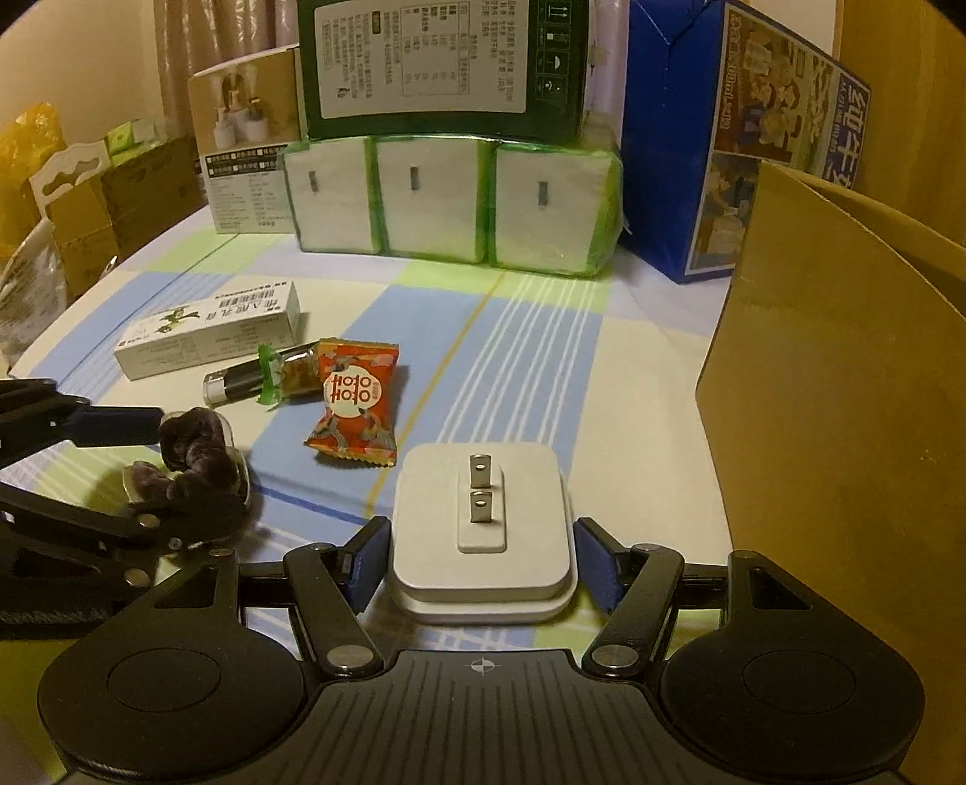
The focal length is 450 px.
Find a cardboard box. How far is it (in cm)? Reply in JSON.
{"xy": [833, 383], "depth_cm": 9.9}
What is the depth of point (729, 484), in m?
0.171
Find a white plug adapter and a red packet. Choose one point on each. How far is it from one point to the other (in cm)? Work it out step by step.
White plug adapter: at (481, 524), depth ≈ 12.4 cm
Red packet: at (354, 429), depth ≈ 19.2 cm
Gap in the image plane ≈ 6.0 cm
Depth gap = 19.2 − 12.4 = 6.8 cm
Total distance = √(gap in the image plane² + depth gap²) = √(6.0² + 6.8²) = 9.1 cm
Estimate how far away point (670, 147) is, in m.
0.262
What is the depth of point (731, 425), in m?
0.174
